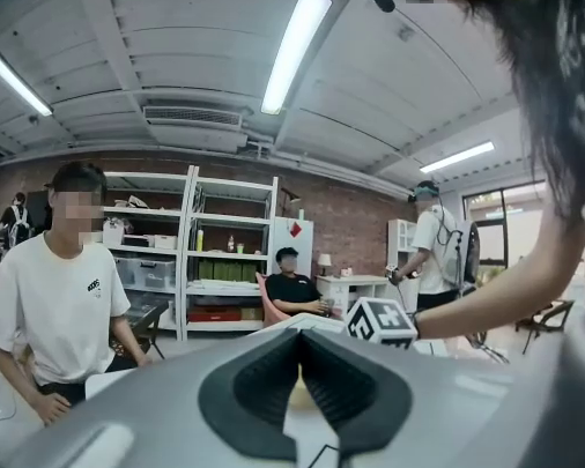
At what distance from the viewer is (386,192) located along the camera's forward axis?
3465 millimetres

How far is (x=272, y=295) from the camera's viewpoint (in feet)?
5.008

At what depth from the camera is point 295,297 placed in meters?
1.590

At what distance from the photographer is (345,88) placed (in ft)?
5.349

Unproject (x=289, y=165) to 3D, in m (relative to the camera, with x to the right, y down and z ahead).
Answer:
(-0.048, -1.128, 2.782)

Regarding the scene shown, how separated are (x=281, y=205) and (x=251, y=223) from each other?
0.774 meters

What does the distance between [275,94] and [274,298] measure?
6.280 ft

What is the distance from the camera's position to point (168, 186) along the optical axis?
210.1cm

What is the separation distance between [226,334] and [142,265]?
129.8 cm

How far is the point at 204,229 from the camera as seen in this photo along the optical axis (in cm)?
239.2

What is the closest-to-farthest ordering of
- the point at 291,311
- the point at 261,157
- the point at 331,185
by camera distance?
1. the point at 291,311
2. the point at 261,157
3. the point at 331,185

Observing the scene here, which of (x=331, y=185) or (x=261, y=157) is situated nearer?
(x=261, y=157)

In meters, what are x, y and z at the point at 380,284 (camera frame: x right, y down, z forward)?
(1.583, 0.901, 2.838)

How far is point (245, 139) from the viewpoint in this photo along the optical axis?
2.257m

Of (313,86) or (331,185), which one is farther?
(331,185)

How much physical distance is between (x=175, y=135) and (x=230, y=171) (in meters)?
0.997

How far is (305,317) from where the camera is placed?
2.432 ft

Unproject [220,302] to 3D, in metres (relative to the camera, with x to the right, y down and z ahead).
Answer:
(-1.051, 0.983, 2.312)

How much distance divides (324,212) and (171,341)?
301.6 centimetres

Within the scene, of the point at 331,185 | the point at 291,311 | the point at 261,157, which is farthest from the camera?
the point at 331,185

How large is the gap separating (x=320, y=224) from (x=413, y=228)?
7.559 ft

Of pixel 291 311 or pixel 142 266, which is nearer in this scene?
pixel 291 311

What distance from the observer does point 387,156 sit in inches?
113.30
